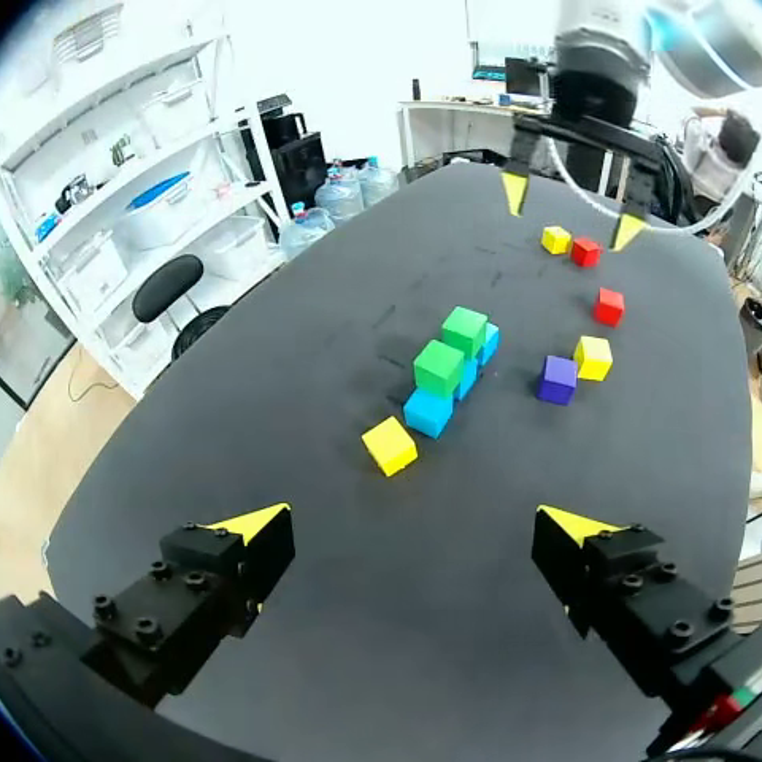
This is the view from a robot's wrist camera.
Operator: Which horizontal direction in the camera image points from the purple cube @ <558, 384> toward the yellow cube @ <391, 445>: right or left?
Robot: left
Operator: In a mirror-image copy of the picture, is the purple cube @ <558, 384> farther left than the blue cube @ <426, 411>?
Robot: yes
